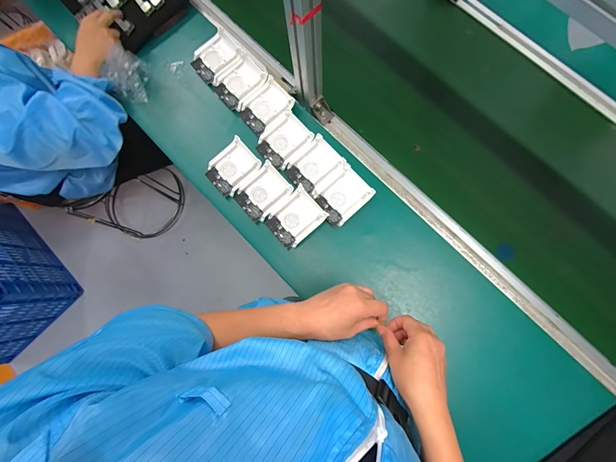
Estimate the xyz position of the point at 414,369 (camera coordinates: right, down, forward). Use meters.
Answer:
(0.126, 0.164, 0.370)

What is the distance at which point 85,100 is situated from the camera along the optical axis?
699 millimetres

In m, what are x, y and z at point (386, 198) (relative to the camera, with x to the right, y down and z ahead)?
(0.172, -0.071, 0.677)

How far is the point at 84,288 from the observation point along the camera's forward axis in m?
1.525

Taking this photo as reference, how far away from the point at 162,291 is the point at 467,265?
1.346 meters

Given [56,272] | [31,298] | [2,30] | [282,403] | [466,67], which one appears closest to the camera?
[282,403]

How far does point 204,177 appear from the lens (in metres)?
0.707

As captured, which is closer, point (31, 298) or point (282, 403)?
point (282, 403)

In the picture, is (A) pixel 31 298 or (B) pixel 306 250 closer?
(B) pixel 306 250

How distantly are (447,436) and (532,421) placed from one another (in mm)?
404

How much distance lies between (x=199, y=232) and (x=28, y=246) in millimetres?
816

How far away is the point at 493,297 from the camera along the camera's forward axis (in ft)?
2.091

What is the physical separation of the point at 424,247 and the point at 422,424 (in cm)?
37.2

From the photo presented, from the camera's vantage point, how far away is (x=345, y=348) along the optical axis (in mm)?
413

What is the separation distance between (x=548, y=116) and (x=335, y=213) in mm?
570

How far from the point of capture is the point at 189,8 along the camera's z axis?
2.658 feet

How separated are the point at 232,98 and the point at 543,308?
814 mm

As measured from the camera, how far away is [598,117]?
71.3 cm

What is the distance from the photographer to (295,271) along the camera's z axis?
66.8 centimetres

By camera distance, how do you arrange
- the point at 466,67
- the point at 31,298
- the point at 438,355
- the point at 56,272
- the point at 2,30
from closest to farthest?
the point at 438,355 → the point at 466,67 → the point at 31,298 → the point at 56,272 → the point at 2,30

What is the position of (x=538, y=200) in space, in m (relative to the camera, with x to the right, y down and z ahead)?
(0.478, -0.064, 0.647)

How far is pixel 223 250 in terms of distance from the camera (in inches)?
57.41

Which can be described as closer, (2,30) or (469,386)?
(469,386)
